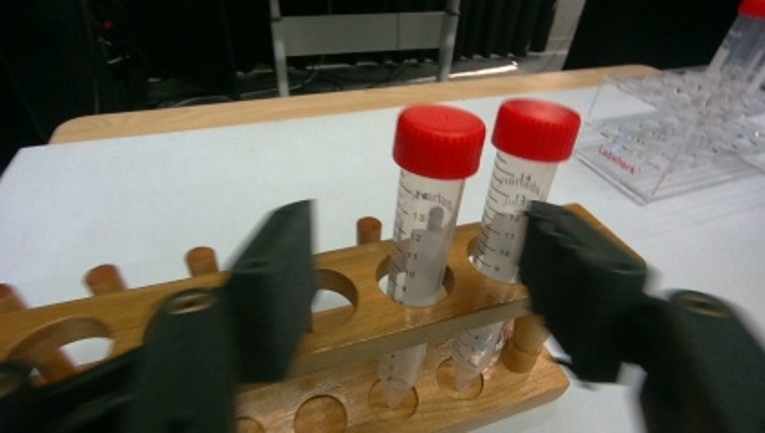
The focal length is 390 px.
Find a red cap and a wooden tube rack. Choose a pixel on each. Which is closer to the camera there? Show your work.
Red cap: at (439, 130), depth ≈ 8.6 cm
Wooden tube rack: at (327, 399), depth ≈ 15.8 cm
Compare the depths: 8.6 < 15.8
Closer: red cap
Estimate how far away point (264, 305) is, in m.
0.070
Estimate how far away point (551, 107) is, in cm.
10.3
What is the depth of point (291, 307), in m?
0.078
